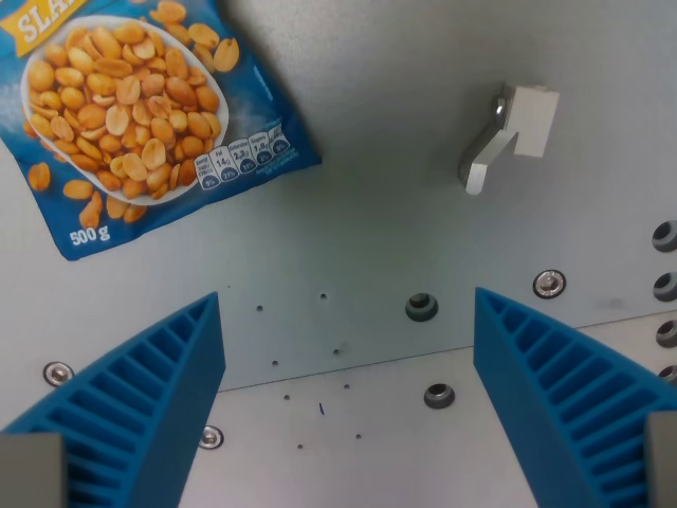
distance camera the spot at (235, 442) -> 342 mm
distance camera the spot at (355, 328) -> 313 mm
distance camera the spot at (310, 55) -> 257 mm
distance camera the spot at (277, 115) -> 259 mm
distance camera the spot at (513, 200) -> 285 mm
